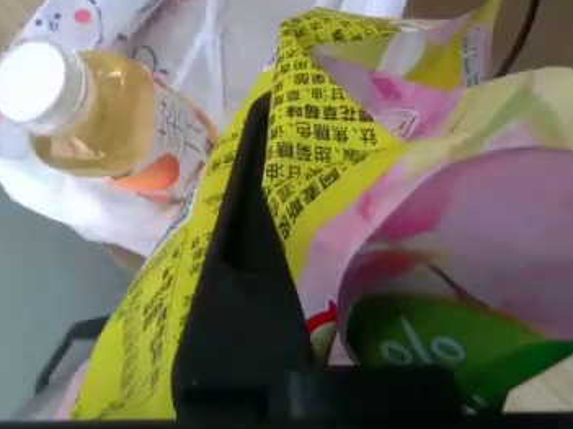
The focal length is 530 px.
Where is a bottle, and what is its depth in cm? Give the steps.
Pixel: (118, 129)
Edge pixels: (82, 175), (121, 56)
Apparent size = sqrt((121 - 82)^2 + (175 - 56)^2) = 125 px
Real size ≈ 6.3 cm
Depth = focal length * real size / apparent size = 530 * 6.3 / 125 = 26.7 cm
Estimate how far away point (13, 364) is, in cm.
115.6
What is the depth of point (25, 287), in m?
1.194
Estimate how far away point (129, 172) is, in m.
0.277
